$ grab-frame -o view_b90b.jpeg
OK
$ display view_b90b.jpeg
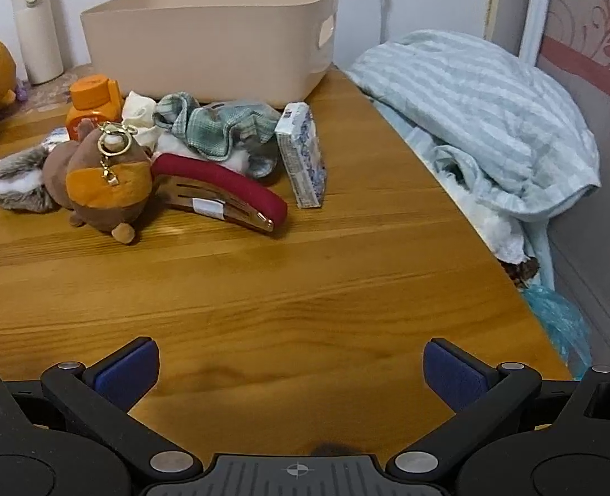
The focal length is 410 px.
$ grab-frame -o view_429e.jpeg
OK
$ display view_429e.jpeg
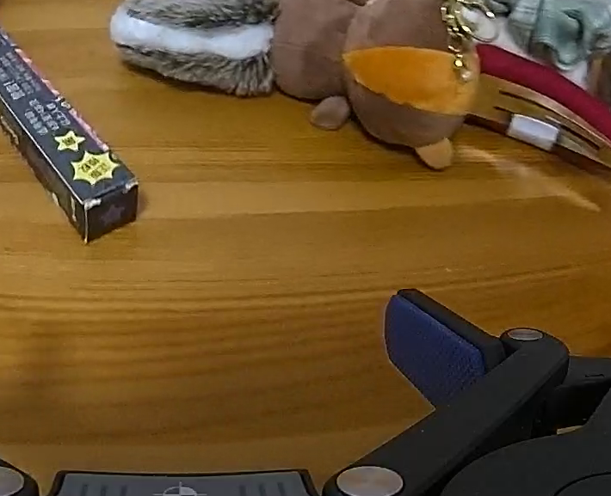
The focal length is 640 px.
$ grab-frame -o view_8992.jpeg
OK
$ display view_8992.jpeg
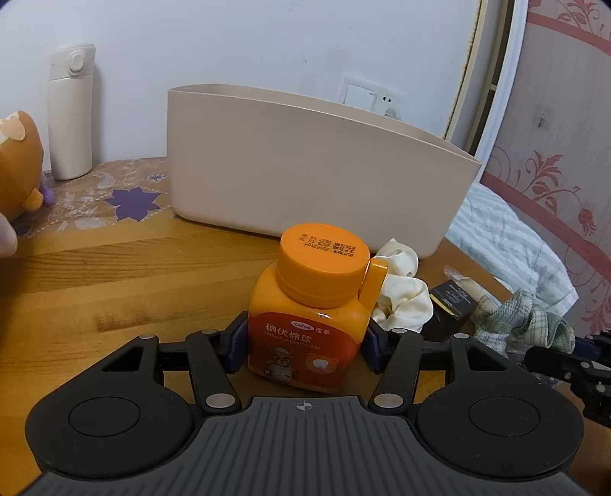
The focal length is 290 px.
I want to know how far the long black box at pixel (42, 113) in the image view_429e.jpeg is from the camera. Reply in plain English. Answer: The long black box at pixel (42, 113) in the image view_429e.jpeg has a depth from the camera of 24.7 centimeters.
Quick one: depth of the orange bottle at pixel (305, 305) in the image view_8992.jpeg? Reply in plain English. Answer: The camera is separated from the orange bottle at pixel (305, 305) in the image view_8992.jpeg by 10.6 centimeters.
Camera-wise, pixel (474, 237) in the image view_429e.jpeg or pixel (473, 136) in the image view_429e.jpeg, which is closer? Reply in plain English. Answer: Weighing pixel (474, 237) in the image view_429e.jpeg against pixel (473, 136) in the image view_429e.jpeg for camera distance, the nearer is pixel (474, 237) in the image view_429e.jpeg.
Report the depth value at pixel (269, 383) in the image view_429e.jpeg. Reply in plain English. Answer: The distance from the camera to pixel (269, 383) in the image view_429e.jpeg is 21.3 centimeters.
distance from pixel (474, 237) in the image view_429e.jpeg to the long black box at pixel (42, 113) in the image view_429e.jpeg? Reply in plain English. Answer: From pixel (474, 237) in the image view_429e.jpeg to the long black box at pixel (42, 113) in the image view_429e.jpeg it is 19.0 centimeters.
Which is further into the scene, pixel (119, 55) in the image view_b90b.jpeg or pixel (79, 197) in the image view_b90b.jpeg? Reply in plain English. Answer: Checking pixel (119, 55) in the image view_b90b.jpeg against pixel (79, 197) in the image view_b90b.jpeg, the farther from the camera turns out to be pixel (119, 55) in the image view_b90b.jpeg.
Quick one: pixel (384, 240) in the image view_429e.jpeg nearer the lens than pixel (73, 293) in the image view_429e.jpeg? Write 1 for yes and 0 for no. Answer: 0
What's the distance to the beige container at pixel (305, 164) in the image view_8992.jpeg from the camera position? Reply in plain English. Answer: In camera coordinates, the beige container at pixel (305, 164) in the image view_8992.jpeg has a depth of 20.4 centimeters.
